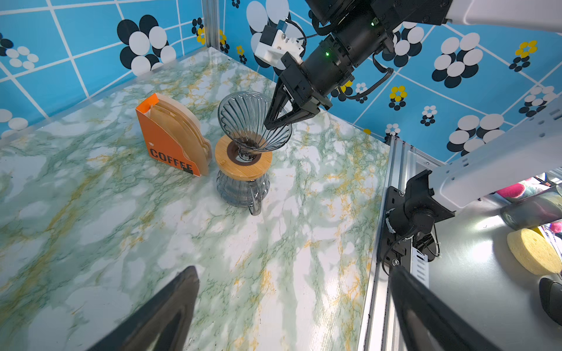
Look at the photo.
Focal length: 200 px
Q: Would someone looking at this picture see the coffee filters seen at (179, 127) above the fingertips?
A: Yes.
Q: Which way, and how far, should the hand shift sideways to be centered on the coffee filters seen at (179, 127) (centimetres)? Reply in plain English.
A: 21.3 cm to the left to line up with the coffee filters seen at (179, 127).
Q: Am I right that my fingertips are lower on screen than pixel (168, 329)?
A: No.
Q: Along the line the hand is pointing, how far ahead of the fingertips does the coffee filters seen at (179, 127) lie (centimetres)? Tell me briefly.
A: 30.5 cm ahead.
